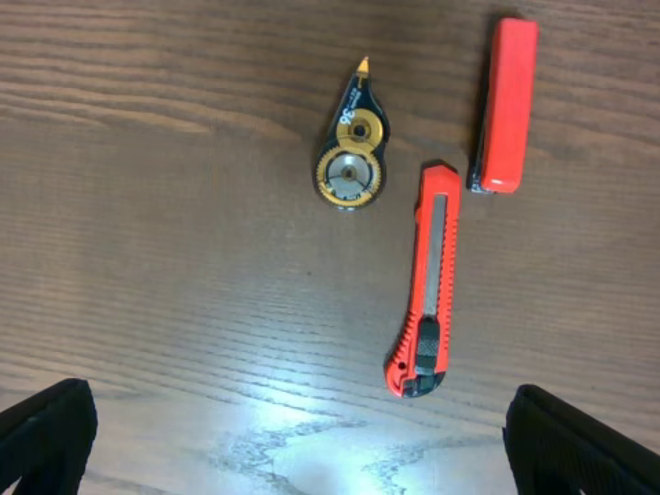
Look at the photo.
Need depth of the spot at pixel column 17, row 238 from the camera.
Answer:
about 0.299 m
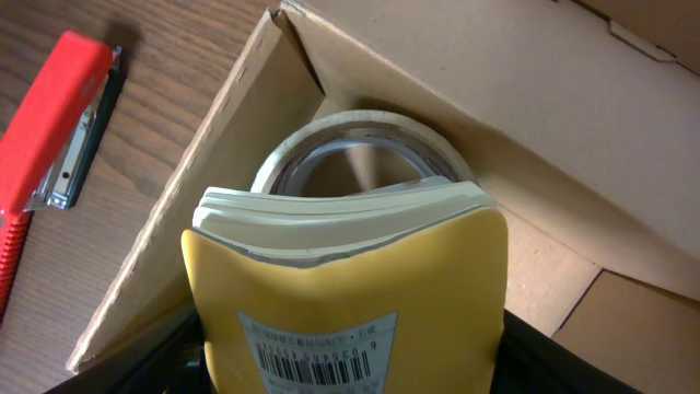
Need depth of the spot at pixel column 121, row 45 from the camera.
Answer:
about 0.212 m
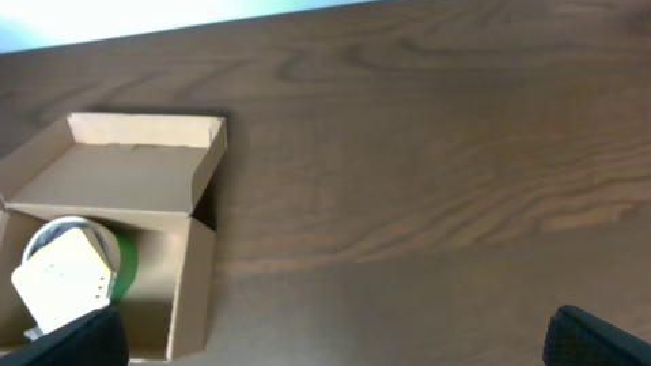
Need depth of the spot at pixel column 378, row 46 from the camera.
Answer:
about 0.595 m
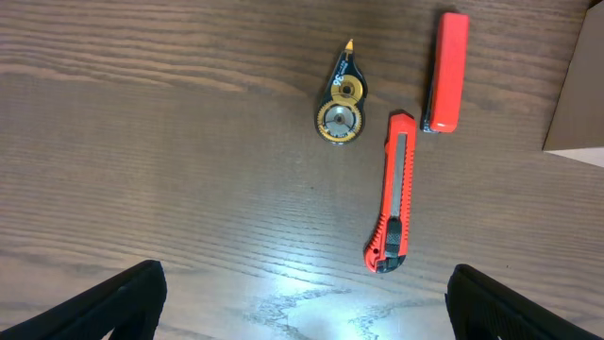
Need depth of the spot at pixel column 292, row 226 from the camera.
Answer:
about 0.301 m
